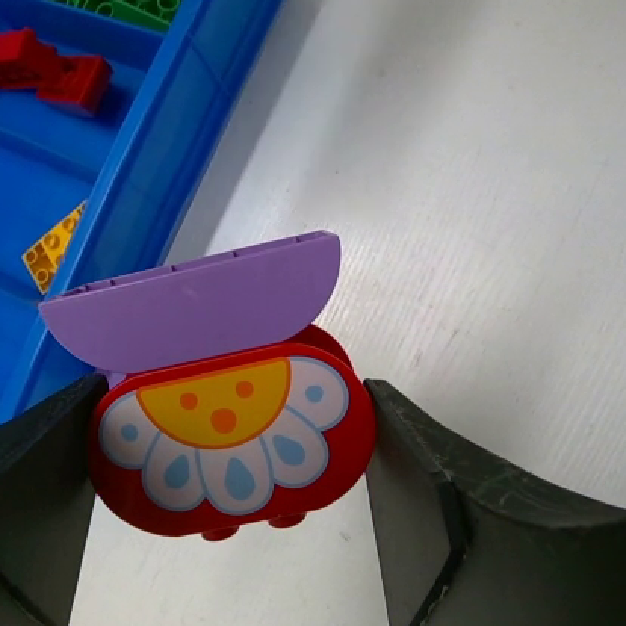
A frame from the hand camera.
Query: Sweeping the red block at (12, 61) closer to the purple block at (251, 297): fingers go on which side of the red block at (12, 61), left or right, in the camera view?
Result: left
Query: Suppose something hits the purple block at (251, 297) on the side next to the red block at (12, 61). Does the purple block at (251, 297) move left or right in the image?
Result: right
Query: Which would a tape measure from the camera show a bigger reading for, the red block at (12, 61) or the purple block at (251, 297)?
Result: the red block
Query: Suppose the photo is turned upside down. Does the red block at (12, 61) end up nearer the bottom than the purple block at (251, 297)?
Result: yes
